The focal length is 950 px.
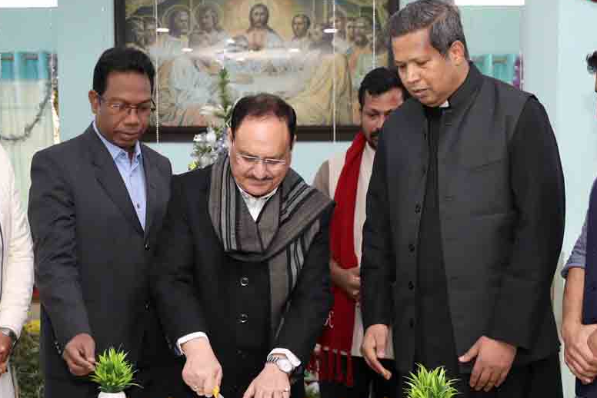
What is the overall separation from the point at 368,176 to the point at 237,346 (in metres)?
0.99

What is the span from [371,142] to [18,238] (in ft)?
4.03

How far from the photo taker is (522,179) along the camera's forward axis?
2.47 m

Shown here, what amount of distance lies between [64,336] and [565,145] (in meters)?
2.32

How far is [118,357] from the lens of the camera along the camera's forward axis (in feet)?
7.32

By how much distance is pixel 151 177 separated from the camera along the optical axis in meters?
3.07

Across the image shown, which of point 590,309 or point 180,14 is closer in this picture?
point 590,309

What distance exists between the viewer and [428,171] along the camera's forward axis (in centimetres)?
258

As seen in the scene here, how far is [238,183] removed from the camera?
8.10 feet

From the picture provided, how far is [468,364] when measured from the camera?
2475 millimetres

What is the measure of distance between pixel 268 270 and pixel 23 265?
0.75 meters

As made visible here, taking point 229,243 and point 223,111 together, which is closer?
point 229,243

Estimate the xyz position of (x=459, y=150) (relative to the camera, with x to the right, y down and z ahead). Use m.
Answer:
(0.43, -0.13, 2.53)

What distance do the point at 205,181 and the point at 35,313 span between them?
2.22 m

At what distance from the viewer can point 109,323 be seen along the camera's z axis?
9.29 ft

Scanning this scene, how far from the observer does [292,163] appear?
180 inches

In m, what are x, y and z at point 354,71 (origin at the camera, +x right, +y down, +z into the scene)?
(0.27, -0.62, 4.63)

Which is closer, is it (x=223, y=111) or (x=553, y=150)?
(x=553, y=150)

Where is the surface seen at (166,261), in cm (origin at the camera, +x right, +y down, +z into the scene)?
(-36, 17, 255)

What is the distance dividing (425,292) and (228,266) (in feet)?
1.76

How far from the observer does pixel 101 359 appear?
7.38 ft
